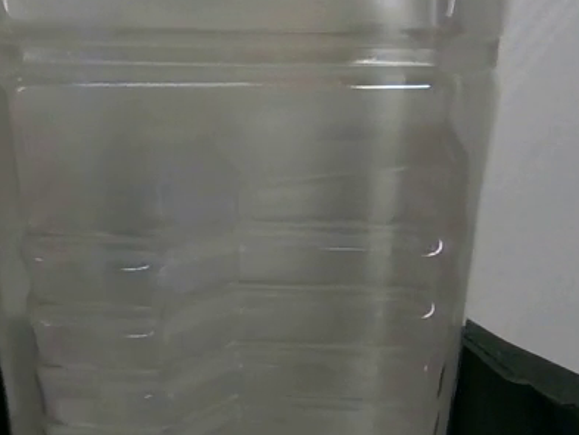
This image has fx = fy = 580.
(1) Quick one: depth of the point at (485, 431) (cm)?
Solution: About 9cm.
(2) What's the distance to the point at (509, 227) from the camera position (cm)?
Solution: About 16cm.
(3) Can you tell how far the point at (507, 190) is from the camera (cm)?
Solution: About 16cm.
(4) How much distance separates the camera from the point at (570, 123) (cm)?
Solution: About 16cm.
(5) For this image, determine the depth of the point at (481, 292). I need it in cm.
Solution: About 17cm.
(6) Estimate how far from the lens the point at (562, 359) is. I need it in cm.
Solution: About 18cm.
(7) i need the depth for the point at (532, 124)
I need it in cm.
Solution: About 15cm.
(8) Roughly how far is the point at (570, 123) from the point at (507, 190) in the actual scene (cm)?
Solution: About 2cm.
